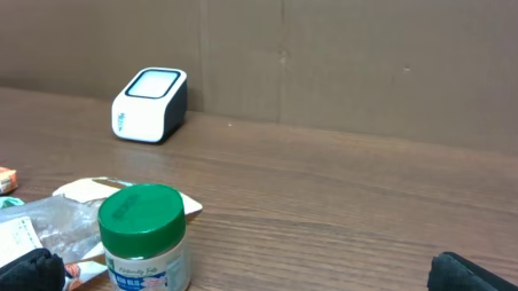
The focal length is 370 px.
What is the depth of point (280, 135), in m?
0.610
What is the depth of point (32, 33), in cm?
78.3
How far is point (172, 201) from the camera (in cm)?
30.0
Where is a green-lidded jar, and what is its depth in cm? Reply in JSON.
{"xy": [140, 213], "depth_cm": 28.5}
